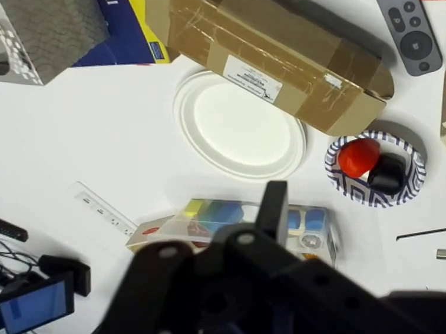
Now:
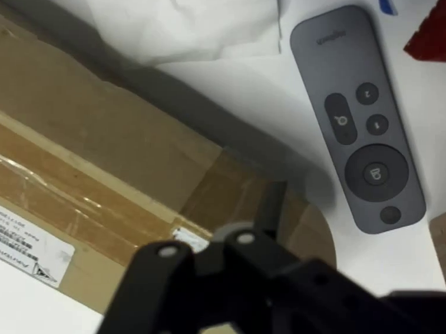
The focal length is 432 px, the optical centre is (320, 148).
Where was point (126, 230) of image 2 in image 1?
[305, 75]
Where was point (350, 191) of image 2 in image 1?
[403, 55]
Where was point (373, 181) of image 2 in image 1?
[414, 50]
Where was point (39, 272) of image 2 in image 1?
[265, 96]
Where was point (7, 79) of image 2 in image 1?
[258, 17]
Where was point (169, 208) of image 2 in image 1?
[322, 66]
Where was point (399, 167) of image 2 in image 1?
[427, 42]
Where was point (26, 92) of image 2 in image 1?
[265, 22]
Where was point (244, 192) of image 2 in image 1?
[351, 58]
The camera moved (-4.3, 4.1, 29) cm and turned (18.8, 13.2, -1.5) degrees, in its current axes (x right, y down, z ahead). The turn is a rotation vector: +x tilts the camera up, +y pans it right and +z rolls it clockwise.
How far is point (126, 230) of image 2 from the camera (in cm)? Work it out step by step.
Match in image 1: (305, 75)
Lens distortion: small
Without the rotation = (305, 75) rotated by (-18.8, -13.2, 1.5) degrees = (202, 217)
Shift in x = 202 - 126 = 76 px
Pixels from centre = 202 - 320 = -118 px
Depth = (focal length × move right - pixels from centre × move ahead) / shift = (432 × (-4.3) - (-118) × 29) / 76 = (-1857.6 - (-3422)) / 76 = 1564.4 / 76 = 20.6 cm
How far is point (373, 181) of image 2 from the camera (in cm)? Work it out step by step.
Match in image 1: (414, 50)
Lens distortion: small
Without the rotation = (414, 50) rotated by (-18.8, -13.2, 1.5) degrees = (312, 196)
Shift in x = 312 - 373 = -61 px
Pixels from centre = 312 - 320 = -8 px
Depth = (focal length × move right - pixels from centre × move ahead) / shift = (432 × (-4.3) - (-8) × 29) / (-61) = (-1857.6 - (-232)) / (-61) = -1625.6 / (-61) = 26.6 cm
